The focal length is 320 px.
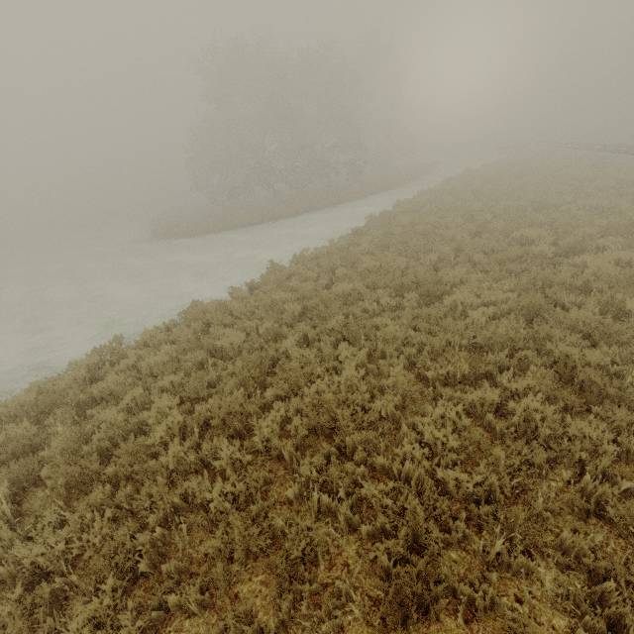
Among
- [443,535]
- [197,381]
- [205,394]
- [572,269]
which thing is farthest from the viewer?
[572,269]

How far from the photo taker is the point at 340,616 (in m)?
2.92

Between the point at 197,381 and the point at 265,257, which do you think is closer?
the point at 197,381

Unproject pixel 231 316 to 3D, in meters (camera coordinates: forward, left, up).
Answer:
(10.02, 2.71, 0.02)

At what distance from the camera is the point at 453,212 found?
16203mm

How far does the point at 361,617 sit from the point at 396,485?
4.27 ft

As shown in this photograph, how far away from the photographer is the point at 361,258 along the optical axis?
38.1 feet

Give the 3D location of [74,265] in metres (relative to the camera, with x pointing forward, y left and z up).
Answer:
(25.30, 19.33, 4.07)

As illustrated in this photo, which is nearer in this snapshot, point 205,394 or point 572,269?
point 205,394

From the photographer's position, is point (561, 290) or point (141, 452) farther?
point (561, 290)

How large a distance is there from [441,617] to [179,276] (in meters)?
17.2

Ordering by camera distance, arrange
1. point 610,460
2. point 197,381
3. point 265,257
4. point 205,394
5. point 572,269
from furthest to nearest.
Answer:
1. point 265,257
2. point 572,269
3. point 197,381
4. point 205,394
5. point 610,460

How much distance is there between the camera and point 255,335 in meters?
7.82

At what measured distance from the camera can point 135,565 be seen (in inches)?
141

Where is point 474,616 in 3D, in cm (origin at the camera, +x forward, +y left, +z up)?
(290, -144, -274)

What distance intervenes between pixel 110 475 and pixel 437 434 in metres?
4.85

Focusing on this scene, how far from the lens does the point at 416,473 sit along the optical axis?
12.8 feet

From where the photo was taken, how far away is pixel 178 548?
3.88 m

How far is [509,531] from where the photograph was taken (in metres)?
3.34

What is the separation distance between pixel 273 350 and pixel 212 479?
9.92ft
